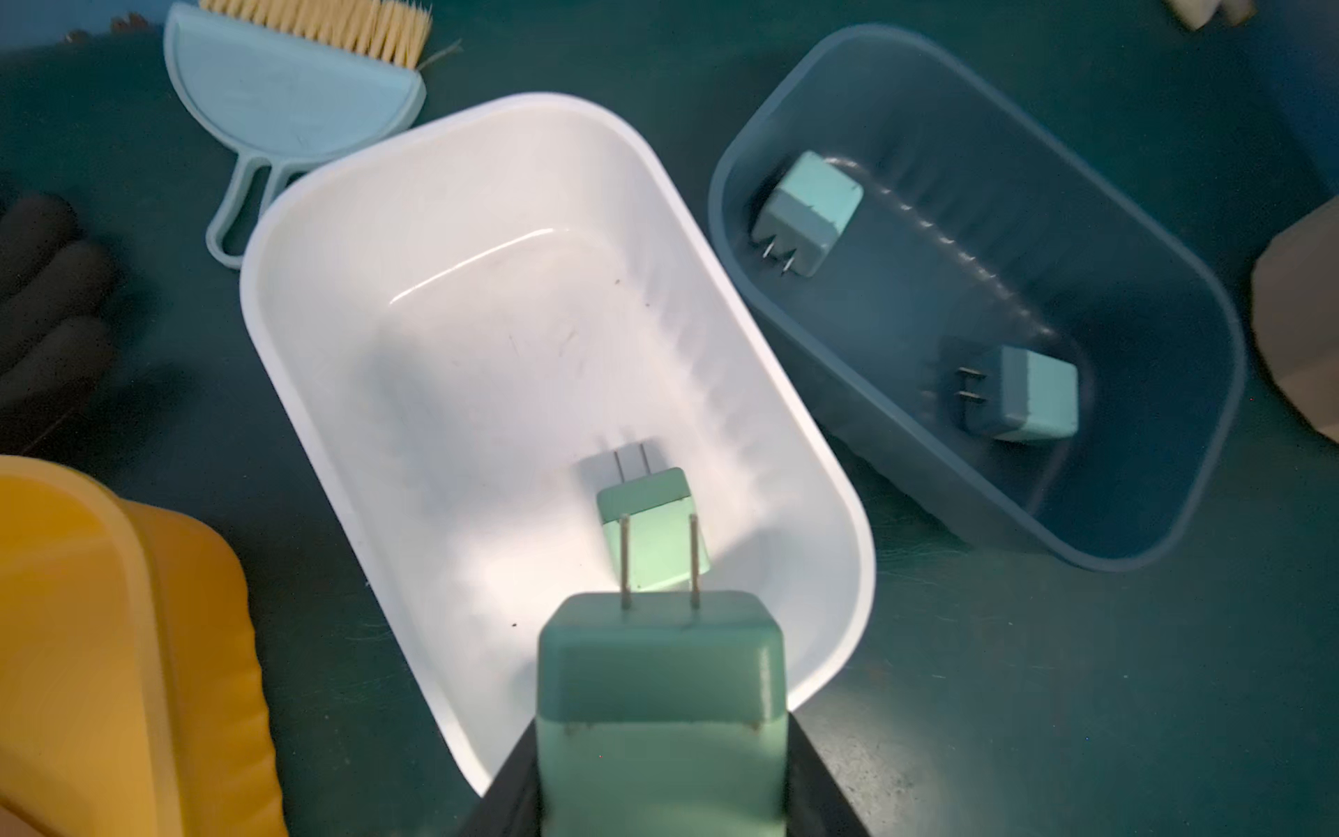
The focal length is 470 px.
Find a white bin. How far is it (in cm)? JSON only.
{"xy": [499, 321], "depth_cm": 23.0}
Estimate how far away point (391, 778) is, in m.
0.195
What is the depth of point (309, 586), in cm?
20.3
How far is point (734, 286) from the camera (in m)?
0.183
